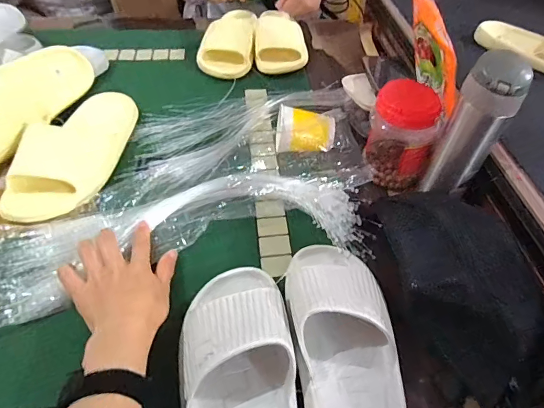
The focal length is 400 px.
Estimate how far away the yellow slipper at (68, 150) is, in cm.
55.4
